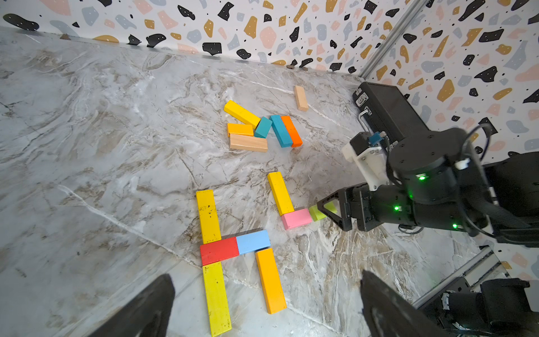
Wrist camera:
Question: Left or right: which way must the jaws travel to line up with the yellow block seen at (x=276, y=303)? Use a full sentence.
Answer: To grasp the yellow block seen at (x=276, y=303), the jaws have to slide right.

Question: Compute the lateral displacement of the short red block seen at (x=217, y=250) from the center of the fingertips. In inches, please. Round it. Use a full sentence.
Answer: To line the gripper up with the short red block seen at (x=217, y=250), it needs to move 3 inches to the left.

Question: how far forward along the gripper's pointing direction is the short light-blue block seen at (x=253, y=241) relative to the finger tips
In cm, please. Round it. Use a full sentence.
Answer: Moving straight along its axis, the tool tip reaches the level of the short light-blue block seen at (x=253, y=241) after 19 centimeters.

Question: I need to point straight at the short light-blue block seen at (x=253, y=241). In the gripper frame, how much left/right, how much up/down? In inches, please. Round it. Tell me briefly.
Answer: Go 1 inch to the left and 6 inches down.

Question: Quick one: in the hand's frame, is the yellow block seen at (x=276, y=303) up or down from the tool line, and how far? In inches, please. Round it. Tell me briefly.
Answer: Move 9 inches down.

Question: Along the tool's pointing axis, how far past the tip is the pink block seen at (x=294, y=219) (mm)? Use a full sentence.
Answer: To be level with the pink block seen at (x=294, y=219), the gripper must still advance 242 millimeters.

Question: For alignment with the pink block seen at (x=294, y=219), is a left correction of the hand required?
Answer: no

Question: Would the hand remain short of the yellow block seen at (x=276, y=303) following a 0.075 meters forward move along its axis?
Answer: yes

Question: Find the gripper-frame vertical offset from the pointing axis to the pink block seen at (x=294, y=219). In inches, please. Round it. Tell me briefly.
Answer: Move 6 inches down.

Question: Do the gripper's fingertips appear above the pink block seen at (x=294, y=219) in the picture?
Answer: No.

